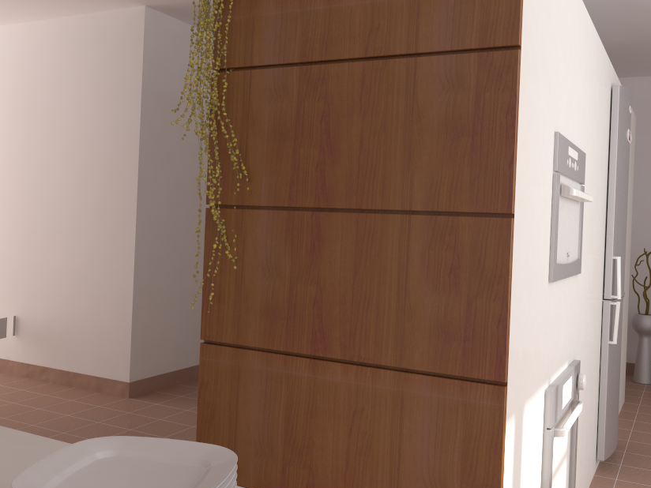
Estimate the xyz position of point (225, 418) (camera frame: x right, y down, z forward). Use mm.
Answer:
(-288, 504, 2040)

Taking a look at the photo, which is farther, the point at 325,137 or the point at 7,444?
the point at 325,137

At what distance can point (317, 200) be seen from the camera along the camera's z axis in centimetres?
189

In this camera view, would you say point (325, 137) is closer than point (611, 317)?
Yes

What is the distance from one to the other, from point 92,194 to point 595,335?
3.20m

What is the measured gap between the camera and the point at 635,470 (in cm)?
351

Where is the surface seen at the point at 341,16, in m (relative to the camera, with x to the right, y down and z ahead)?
(0.04, -0.61, 1.86)

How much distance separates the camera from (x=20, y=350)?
4.95 m

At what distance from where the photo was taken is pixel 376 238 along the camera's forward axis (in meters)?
1.82

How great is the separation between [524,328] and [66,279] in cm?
369

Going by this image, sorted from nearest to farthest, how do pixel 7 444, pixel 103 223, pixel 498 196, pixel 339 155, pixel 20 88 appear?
1. pixel 7 444
2. pixel 498 196
3. pixel 339 155
4. pixel 103 223
5. pixel 20 88

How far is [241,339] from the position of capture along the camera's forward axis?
2012 mm

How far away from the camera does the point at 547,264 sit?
6.82ft

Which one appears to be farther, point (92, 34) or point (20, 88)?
point (20, 88)

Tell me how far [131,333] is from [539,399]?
305 centimetres

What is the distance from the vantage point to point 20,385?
4687mm

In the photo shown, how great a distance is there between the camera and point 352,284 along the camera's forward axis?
6.06 ft

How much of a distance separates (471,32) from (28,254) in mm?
4084

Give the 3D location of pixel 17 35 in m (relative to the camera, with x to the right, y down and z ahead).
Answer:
(-2.20, -1.49, 4.96)

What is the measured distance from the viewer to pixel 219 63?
6.68 feet

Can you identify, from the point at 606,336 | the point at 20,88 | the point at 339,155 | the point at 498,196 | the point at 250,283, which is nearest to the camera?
the point at 498,196

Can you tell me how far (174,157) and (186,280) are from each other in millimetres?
868
